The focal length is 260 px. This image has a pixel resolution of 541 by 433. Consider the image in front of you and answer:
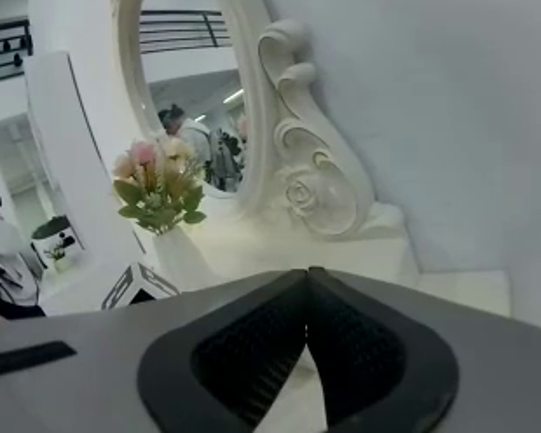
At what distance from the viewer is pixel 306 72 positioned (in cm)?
30.8

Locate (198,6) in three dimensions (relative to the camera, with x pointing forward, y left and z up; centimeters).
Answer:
(40.0, 15.6, 39.0)

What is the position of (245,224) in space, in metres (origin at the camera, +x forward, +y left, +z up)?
(0.560, 0.052, -0.017)

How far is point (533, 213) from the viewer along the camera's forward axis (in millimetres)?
235

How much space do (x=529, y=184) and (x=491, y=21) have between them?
0.192 meters

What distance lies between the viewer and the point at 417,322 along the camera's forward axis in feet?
0.238

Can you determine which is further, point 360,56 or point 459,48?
point 360,56

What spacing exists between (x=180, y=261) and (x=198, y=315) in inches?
13.73

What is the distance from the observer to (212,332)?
7.6 cm

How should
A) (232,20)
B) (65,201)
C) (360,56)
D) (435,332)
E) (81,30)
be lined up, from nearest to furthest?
1. (435,332)
2. (360,56)
3. (232,20)
4. (81,30)
5. (65,201)

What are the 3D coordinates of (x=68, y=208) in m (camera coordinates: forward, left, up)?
(1.307, 1.088, -0.014)

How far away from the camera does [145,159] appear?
0.357 metres

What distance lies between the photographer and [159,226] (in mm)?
395

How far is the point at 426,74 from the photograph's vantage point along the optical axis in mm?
236

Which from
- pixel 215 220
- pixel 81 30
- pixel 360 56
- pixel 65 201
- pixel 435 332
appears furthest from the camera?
pixel 65 201

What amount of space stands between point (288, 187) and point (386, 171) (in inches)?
5.68

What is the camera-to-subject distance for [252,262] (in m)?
0.489

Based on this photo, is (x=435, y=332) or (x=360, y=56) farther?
(x=360, y=56)

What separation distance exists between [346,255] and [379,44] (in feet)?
0.936

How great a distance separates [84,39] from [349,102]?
1208mm

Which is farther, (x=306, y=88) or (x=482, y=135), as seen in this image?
(x=306, y=88)

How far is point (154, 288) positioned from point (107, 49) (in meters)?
0.908

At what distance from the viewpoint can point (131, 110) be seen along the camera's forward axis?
25.67 inches
